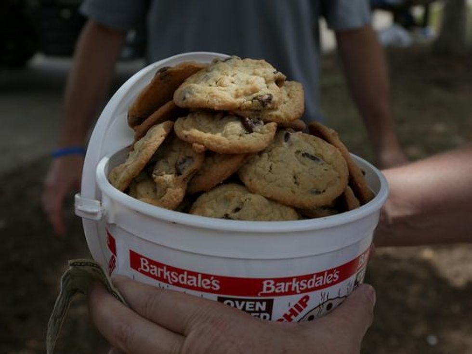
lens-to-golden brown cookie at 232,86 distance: 60.9 cm
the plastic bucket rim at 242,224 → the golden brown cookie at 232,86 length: 10.8 cm
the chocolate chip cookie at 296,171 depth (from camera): 60.3 cm
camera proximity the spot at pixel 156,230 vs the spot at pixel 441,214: the spot at pixel 156,230
